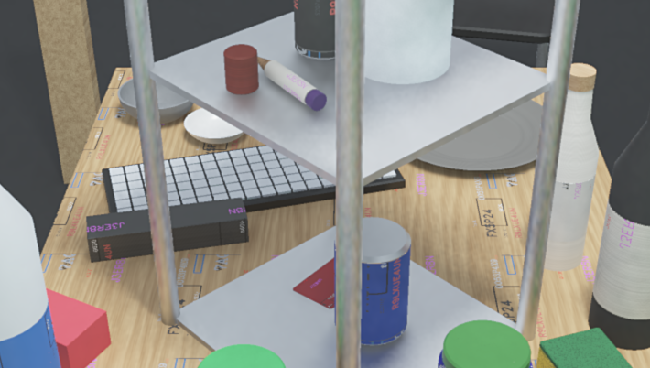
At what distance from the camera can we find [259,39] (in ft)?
3.232

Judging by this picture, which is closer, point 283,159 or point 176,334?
point 176,334

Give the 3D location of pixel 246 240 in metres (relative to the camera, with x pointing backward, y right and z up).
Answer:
(-1.208, -0.090, -0.064)

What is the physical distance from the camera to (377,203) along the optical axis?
1276 millimetres

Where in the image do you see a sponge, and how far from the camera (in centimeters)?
(598, 362), 98.4 centimeters

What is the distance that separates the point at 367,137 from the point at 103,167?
0.609m

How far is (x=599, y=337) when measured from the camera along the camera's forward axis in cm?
101.4

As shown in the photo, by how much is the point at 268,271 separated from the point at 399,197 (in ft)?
0.718

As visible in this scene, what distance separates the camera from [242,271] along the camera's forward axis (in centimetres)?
116.4

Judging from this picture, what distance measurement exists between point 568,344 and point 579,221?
172 mm

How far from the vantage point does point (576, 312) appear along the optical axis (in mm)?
1101

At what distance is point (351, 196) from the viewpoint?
2.515ft

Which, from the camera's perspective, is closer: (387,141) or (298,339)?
(387,141)

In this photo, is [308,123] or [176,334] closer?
[308,123]

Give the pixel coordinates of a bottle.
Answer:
[573, 175]

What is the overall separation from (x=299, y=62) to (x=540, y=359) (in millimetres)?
367

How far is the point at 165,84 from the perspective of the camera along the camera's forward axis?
0.921 m

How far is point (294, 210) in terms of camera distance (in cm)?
126.5

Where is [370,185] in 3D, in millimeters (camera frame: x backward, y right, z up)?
(-1287, 55, -2)

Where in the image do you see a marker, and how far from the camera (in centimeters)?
(293, 83), 88.0 centimeters
